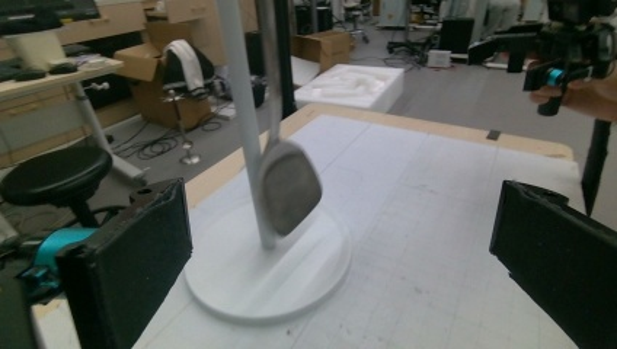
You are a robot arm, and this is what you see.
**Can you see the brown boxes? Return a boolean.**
True

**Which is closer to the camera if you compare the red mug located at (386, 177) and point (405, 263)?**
No red mug in view.

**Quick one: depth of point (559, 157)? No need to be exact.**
~57 centimetres.

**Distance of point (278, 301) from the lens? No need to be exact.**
~33 centimetres.

